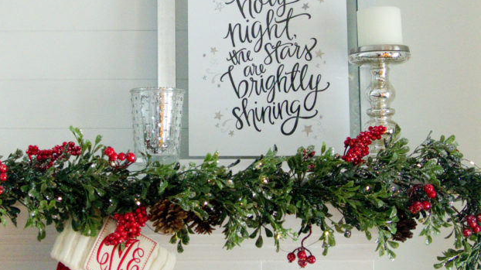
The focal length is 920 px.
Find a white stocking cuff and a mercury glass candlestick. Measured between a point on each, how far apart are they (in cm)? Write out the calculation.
White stocking cuff: pixel (117, 264), depth: about 133.3 cm
Mercury glass candlestick: pixel (380, 80), depth: about 143.4 cm
Difference in the image plane: about 48.3 cm
Depth difference = 143.4 - 133.3 = 10.1 cm
Straight-line distance = sqrt(difference in the image plane^2 + depth difference^2) = sqrt(48.3^2 + 10.1^2) = 49.3 cm
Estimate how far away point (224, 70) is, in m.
1.525
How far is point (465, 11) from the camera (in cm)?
156.0
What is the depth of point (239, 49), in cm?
153.0
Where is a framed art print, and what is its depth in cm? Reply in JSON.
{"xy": [261, 36], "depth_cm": 153.5}
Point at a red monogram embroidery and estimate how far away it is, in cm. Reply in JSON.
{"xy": [120, 261], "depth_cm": 133.4}
